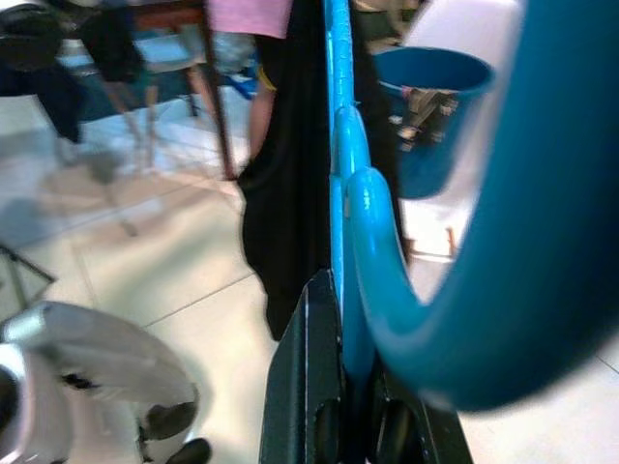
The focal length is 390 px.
Tell me the distance from the viewpoint to the point at (304,338). Tell me briefly.
=> Relative to the camera, the point at (304,338) sits at a depth of 7.0cm.
Is the point at (33,362) more than 60cm from where the picture was taken?
=> No.
What is the range offset of the point at (64,433) behind the point at (308,329)? Tell me briefly.
=> From the camera, the point at (64,433) is more distant than the point at (308,329) by 26.9cm.
How far away from the viewer does the point at (382,264) sit? Tell me briefly.
=> The camera is separated from the point at (382,264) by 6.1cm.
For this image, determine the depth of the point at (298,420). Tell me briefly.
=> The distance from the camera to the point at (298,420) is 5.9cm.
